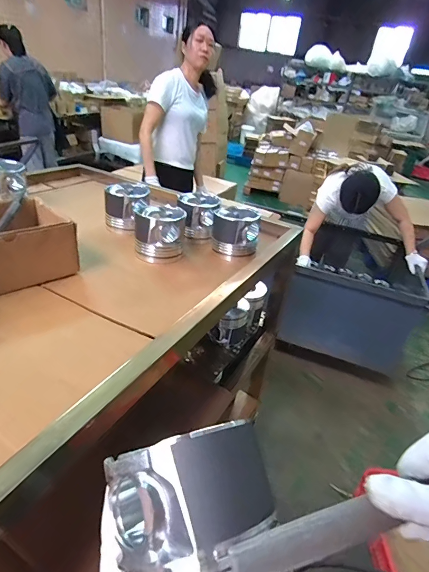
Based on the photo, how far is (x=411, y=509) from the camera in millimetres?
203

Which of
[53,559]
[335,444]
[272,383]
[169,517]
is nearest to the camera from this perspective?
[169,517]

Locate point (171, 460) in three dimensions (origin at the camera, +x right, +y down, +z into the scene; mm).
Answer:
(-22, 90, 182)

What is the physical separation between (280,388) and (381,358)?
0.542m

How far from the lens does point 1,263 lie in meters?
0.515

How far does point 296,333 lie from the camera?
1863 mm

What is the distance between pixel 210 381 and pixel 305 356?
4.826 ft

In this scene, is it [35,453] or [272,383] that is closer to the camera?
[35,453]

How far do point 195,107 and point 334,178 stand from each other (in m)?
0.811

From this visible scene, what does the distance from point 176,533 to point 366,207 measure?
5.655 feet

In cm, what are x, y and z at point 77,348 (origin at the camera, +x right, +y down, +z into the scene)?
(-17.3, 7.9, 44.8)

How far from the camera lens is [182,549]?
6.64 inches

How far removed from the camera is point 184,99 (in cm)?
176.1

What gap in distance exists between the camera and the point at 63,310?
513 mm

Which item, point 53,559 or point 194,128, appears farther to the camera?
point 194,128

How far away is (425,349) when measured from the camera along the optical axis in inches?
90.78

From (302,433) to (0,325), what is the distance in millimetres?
1526

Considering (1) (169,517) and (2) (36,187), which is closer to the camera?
(1) (169,517)

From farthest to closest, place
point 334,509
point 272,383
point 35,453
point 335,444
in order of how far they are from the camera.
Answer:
point 272,383 → point 335,444 → point 35,453 → point 334,509

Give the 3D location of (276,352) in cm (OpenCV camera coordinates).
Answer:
(34.6, 37.6, 198.7)

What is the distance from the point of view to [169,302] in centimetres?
55.8

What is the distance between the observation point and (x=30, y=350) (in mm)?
426

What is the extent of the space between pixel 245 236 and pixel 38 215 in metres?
0.381
